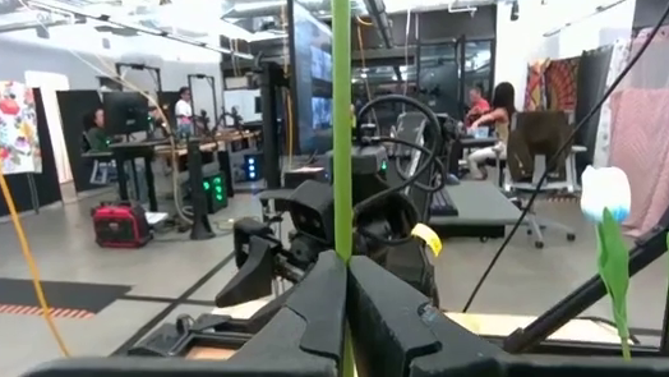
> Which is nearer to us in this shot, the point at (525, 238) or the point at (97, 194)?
The point at (525, 238)
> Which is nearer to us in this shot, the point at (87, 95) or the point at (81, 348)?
The point at (81, 348)
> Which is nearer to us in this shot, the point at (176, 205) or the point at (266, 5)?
The point at (176, 205)
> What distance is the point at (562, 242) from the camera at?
Around 3.66 m
